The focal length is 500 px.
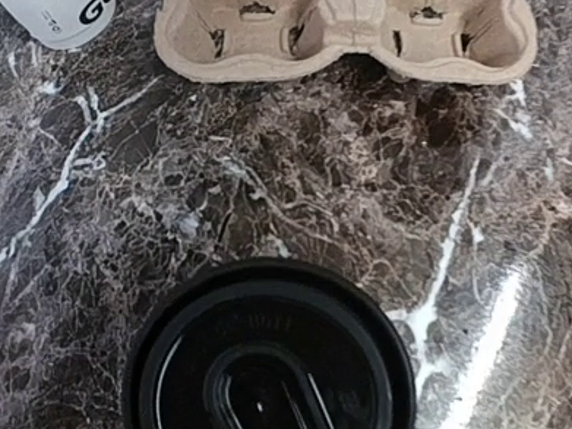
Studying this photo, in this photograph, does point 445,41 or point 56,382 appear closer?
point 56,382

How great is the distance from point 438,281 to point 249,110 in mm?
143

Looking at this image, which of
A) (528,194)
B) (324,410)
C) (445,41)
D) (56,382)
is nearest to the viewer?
(324,410)

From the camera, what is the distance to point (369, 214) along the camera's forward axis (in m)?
0.268

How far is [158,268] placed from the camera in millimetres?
261

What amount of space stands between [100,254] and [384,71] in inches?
7.72

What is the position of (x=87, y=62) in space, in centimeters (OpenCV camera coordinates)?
(-12.9, -9.9, 29.9)

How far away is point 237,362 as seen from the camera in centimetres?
13.2

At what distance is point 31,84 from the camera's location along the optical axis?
29.6cm

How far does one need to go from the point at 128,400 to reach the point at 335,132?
0.191m

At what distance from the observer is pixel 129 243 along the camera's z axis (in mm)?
265

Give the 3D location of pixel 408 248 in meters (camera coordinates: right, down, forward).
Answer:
(0.066, 0.018, 0.262)

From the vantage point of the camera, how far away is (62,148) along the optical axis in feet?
0.925

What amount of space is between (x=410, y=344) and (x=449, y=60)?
15.1cm

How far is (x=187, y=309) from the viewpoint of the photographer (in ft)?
0.447

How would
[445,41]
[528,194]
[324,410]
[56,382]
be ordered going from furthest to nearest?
[445,41] → [528,194] → [56,382] → [324,410]

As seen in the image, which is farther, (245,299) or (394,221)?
(394,221)

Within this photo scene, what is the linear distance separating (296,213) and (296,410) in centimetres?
15.0

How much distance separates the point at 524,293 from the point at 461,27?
0.574 ft

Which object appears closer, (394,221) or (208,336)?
(208,336)

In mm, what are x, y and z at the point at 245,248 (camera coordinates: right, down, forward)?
(-22, 18, 264)

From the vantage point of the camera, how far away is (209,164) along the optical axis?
0.277 m

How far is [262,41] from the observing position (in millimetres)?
297
